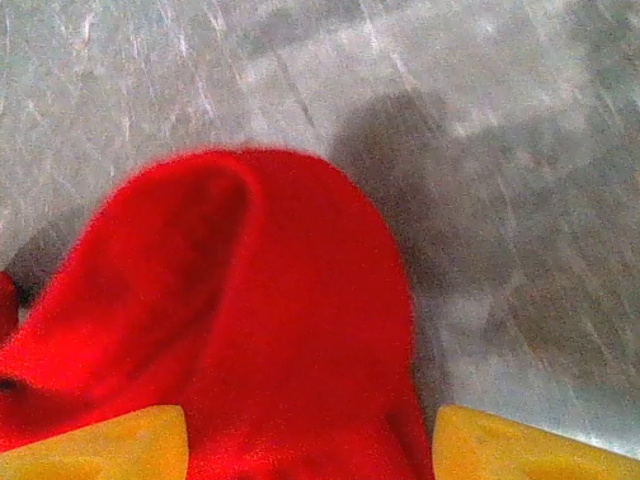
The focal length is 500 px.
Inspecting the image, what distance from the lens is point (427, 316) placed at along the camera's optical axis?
108mm

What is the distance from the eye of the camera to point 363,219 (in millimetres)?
102

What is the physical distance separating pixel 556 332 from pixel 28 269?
18.7cm

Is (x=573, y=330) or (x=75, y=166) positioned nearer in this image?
(x=573, y=330)

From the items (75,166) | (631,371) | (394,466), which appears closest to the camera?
(631,371)

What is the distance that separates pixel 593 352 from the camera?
9.3cm

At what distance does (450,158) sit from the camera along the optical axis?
0.309 ft

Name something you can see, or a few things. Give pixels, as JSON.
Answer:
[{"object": "t-shirt", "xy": [240, 285]}]

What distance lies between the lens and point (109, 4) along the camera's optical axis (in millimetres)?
124

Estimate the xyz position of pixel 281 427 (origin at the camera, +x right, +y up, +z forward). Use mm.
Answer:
(-8, -40, 106)

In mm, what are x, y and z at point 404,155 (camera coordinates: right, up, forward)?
(17, 17, 98)

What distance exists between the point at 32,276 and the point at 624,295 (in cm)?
19.7

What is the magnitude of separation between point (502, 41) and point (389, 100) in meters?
0.022

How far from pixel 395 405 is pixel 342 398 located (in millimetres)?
13

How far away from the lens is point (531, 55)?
0.081 m

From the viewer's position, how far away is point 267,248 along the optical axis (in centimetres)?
9.9

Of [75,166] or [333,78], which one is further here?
[75,166]

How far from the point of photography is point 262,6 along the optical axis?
0.337 ft
